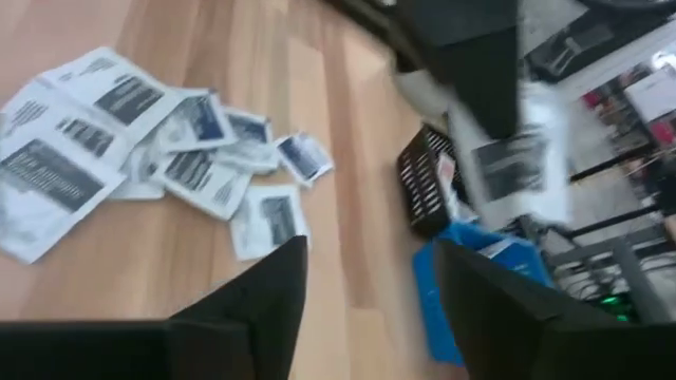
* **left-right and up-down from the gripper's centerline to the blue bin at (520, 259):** 183 millimeters to the right / 140 millimeters down
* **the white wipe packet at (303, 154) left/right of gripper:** left
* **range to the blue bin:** 364 millimeters
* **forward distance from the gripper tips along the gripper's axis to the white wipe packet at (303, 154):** 182 millimeters
